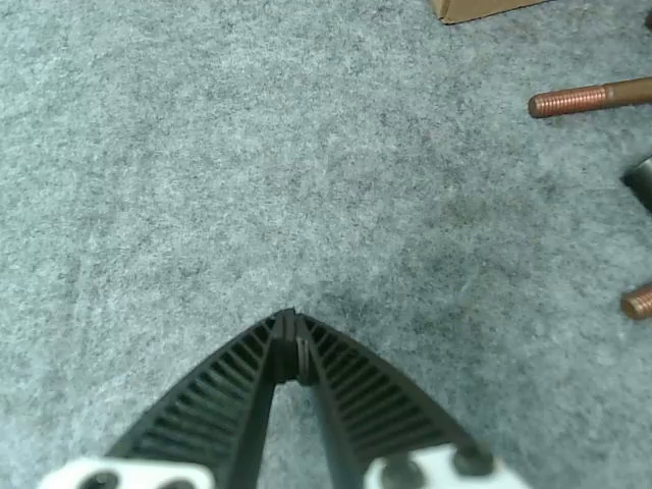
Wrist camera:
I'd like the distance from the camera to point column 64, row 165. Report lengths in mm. 185 mm
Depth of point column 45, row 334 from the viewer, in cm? 16.2 cm
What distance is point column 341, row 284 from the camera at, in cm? 16.8 cm
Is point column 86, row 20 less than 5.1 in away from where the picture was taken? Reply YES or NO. NO
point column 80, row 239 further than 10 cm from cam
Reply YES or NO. YES
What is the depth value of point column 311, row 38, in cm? 20.8 cm
